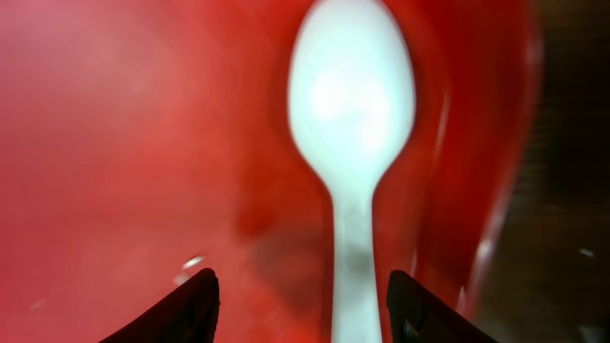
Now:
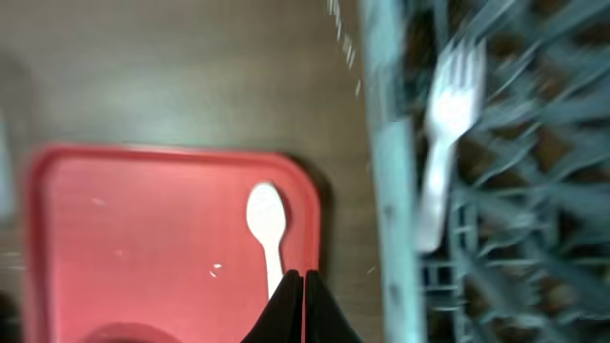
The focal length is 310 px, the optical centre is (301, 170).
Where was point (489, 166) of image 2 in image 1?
out of view
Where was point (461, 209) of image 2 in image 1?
out of view
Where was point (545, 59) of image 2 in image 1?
out of view
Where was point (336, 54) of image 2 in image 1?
out of view
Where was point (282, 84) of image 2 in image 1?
out of view
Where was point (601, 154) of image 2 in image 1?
out of view
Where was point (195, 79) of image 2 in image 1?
out of view
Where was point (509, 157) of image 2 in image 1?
out of view
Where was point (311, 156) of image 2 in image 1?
out of view
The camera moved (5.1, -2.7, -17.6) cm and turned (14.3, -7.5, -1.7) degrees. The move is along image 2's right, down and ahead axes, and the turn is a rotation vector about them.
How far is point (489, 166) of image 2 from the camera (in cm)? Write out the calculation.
In image 1: out of view, so can't triangulate
Depth ≈ 22.6 cm
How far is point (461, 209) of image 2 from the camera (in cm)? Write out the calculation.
In image 1: out of view, so can't triangulate
Depth ≈ 22.7 cm
